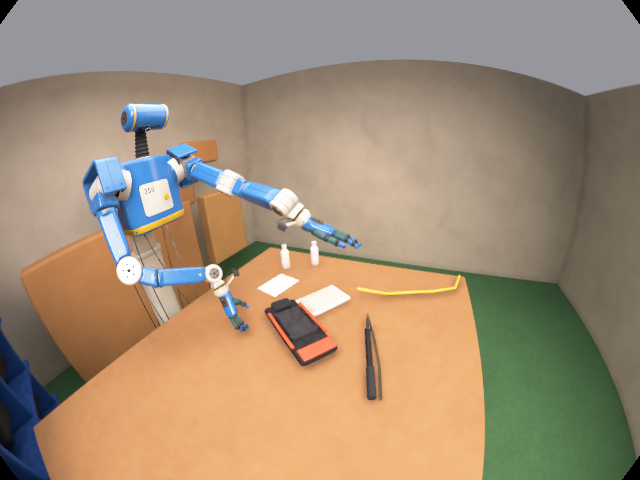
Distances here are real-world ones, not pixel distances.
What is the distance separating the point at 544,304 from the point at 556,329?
0.435m

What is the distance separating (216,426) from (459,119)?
2.920 m

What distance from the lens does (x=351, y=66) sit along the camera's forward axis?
2142 millimetres

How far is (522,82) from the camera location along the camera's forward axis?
1401mm

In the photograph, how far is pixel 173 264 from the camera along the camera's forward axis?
1.741 metres

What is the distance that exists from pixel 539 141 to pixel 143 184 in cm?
333.4

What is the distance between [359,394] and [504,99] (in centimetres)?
288.0

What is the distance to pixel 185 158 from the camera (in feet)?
2.972

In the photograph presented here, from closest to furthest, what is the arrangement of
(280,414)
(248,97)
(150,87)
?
(280,414) → (150,87) → (248,97)

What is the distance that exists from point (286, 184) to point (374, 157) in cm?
123.5

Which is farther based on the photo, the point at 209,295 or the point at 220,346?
the point at 209,295

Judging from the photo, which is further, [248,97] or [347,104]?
[248,97]

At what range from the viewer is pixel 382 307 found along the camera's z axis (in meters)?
0.971

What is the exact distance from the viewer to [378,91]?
215.7cm

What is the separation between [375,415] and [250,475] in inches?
14.81

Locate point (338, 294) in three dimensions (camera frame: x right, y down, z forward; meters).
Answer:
(0.085, 0.250, 1.044)

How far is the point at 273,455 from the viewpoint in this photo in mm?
401

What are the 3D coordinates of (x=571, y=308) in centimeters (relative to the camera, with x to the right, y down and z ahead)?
(288.9, 78.7, 144.5)

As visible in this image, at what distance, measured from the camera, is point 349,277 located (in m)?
1.220

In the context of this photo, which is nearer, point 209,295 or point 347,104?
point 209,295

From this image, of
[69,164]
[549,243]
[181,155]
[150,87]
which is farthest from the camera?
[549,243]

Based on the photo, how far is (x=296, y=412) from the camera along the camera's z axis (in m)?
0.532

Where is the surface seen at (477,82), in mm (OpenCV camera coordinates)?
(1672, -1672, 1662)
